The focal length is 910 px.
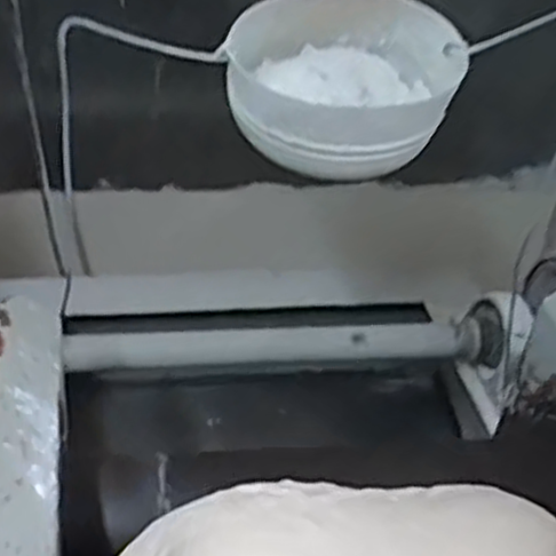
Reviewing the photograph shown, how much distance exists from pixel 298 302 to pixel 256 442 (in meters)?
0.252

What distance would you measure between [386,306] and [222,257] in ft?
1.162

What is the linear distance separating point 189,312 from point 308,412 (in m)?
0.281

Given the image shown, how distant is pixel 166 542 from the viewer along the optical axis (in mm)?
602

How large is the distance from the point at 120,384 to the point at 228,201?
35.6 centimetres

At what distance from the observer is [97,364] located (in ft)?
3.131

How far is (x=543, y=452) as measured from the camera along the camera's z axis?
0.788m

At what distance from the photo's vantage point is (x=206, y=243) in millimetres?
1415

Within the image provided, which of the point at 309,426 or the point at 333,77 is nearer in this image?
the point at 333,77

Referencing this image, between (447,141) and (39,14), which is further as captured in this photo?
(447,141)

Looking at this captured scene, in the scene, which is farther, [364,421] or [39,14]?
[364,421]

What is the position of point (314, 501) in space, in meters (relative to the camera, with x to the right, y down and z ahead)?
(0.024, 0.151, 0.618)

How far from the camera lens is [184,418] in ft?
4.174

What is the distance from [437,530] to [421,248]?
0.953 metres

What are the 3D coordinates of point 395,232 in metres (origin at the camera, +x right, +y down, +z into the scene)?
(0.189, -0.073, 1.522)

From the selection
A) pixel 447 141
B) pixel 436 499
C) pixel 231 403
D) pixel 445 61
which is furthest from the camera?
pixel 447 141

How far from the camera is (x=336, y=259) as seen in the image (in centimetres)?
151.6

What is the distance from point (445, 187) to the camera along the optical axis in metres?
1.524

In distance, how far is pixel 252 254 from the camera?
1.448 meters

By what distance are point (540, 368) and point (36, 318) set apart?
436 mm

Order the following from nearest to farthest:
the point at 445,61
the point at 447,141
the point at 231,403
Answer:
the point at 445,61, the point at 231,403, the point at 447,141

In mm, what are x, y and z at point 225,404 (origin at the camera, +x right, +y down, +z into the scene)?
(-74, 179, 1285)

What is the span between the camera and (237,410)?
1292 millimetres
